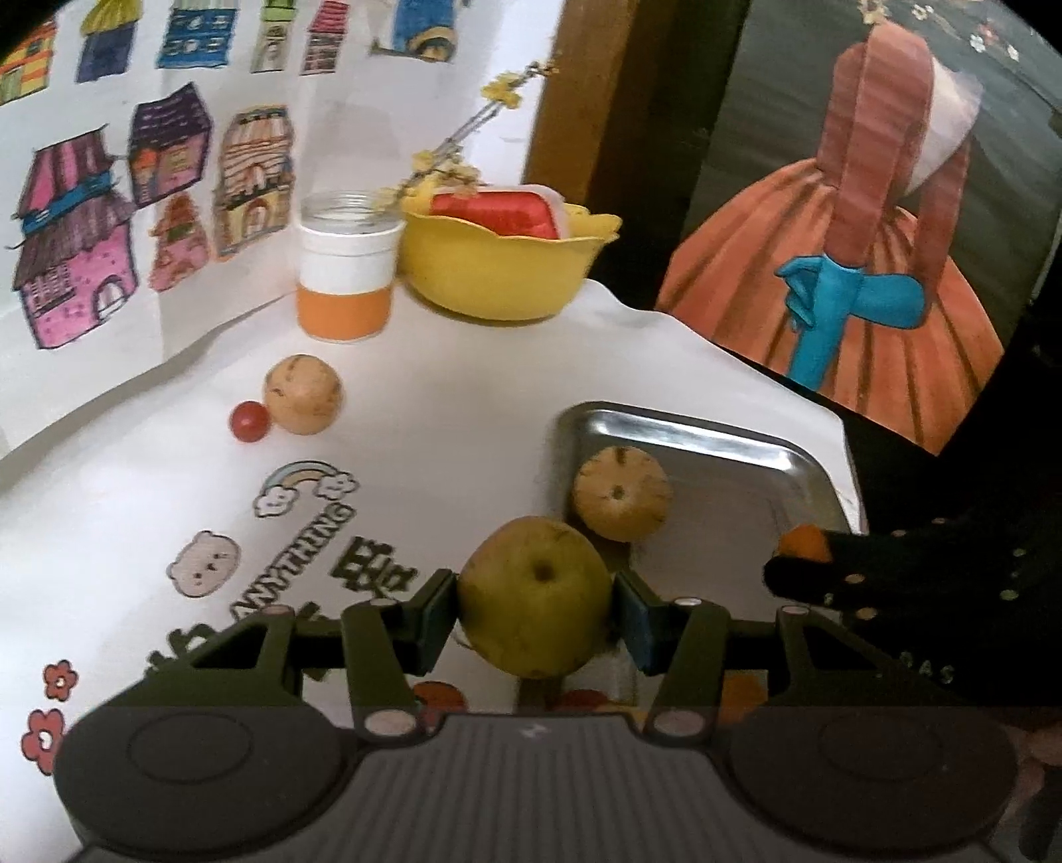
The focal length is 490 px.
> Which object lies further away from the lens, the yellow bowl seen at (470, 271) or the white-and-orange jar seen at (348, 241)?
The yellow bowl
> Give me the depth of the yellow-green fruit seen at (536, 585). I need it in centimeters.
Approx. 13.1cm
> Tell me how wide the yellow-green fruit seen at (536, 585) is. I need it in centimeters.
Approx. 4.4cm
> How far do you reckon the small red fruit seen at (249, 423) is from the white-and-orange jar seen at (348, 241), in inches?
Approx. 5.7in
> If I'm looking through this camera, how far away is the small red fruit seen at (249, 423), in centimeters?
Approx. 25.0cm
